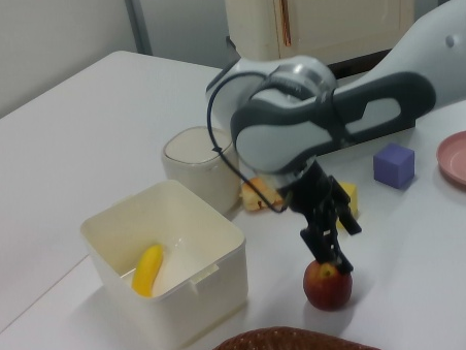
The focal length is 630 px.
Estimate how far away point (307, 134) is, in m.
0.713
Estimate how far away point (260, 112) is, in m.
0.730
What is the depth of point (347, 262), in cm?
92.2
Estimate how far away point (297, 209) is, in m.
0.908
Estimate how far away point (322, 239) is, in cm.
88.6
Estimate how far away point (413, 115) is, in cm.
67.2
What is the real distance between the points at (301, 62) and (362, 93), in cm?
16.1
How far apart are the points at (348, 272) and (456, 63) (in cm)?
39.8
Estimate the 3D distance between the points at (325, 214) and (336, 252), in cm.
5.8
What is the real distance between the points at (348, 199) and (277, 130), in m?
0.325
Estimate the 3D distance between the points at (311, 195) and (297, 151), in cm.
18.2
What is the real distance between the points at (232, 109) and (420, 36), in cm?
28.4
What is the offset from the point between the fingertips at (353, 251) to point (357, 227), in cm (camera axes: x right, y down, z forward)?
0.9, -3.2, 3.0
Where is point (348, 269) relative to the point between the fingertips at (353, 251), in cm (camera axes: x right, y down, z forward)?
-1.1, 1.8, -4.9
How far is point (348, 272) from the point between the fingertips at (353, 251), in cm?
5.6
